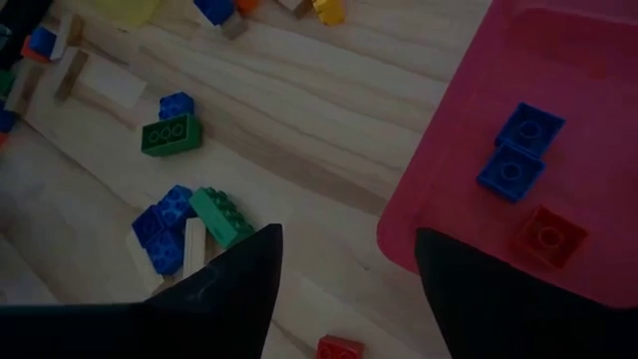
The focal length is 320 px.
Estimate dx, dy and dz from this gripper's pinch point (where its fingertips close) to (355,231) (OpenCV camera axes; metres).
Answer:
(0.018, 0.025, 0.170)

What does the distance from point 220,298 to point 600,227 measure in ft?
0.877

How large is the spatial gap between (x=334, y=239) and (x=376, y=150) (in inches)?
3.45

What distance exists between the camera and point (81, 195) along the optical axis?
0.402 m

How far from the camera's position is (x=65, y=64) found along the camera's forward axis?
45.7cm

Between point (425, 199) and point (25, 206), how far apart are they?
513 millimetres

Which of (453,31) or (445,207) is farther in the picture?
(453,31)

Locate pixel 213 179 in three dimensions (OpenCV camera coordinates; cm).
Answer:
(-11.4, -0.2, 34.2)

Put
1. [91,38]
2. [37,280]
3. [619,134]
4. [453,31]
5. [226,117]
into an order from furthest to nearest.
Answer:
[91,38] > [37,280] > [226,117] > [453,31] > [619,134]

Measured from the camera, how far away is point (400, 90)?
0.974 feet

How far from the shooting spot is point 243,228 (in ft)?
0.960

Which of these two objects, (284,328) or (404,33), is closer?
(284,328)

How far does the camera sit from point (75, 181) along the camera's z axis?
41.2 cm

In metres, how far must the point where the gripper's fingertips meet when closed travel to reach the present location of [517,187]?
0.175

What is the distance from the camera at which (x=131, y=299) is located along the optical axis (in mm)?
340

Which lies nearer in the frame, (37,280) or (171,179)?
(171,179)

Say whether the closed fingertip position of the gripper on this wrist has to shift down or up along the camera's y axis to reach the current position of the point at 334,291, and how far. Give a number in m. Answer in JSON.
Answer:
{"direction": "down", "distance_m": 0.075}

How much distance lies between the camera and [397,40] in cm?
31.0

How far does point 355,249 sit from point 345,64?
18.0cm

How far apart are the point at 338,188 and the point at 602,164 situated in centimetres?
19.8

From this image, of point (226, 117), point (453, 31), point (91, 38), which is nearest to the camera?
point (453, 31)

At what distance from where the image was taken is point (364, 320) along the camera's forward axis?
260mm

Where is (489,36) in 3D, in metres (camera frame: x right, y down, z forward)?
(0.146, -0.126, 0.281)

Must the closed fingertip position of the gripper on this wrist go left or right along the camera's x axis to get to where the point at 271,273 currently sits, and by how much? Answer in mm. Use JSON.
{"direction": "left", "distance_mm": 25}

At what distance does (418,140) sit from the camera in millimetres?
280

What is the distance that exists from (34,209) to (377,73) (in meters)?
0.470

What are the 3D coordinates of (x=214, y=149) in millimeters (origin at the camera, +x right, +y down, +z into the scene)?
(-116, -34, 350)
